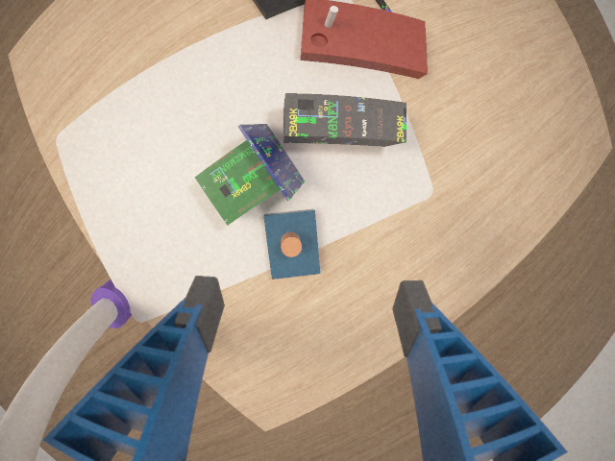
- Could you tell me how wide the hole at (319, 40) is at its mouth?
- Approx. 2.7 centimetres
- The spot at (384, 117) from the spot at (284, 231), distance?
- Approx. 23.4 centimetres
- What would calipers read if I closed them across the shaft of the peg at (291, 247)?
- Approx. 3.1 centimetres
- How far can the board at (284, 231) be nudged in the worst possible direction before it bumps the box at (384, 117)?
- Approx. 10.9 centimetres
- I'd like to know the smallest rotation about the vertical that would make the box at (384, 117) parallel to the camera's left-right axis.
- Approx. 0 degrees
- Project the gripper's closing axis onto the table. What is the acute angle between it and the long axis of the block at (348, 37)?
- Approx. 2 degrees
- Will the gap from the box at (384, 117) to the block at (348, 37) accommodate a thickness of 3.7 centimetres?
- Yes
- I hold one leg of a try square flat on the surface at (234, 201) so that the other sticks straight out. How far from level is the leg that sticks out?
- Approx. 90 degrees
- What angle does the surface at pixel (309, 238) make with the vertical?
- Approx. 90 degrees
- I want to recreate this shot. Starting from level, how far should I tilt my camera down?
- Approx. 77 degrees
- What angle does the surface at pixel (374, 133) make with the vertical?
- Approx. 90 degrees
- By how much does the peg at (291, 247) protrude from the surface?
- Approx. 3.5 centimetres
